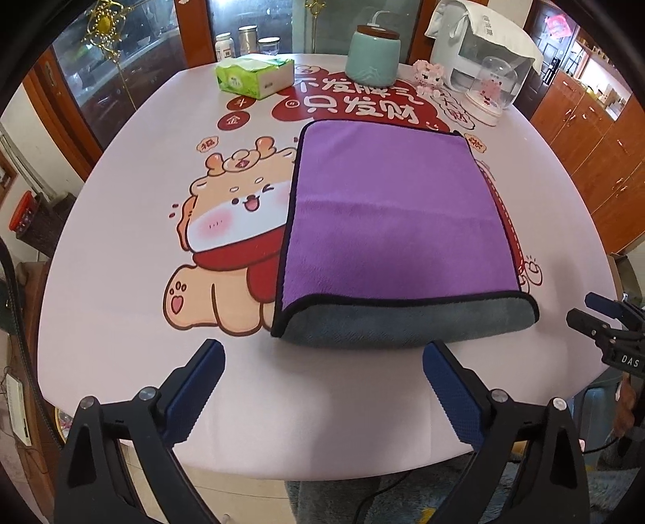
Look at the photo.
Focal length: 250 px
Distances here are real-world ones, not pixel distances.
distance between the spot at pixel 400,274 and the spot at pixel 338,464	191 mm
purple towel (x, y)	397,217
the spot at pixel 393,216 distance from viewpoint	264 mm
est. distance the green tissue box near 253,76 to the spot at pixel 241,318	396 mm
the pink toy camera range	373 mm
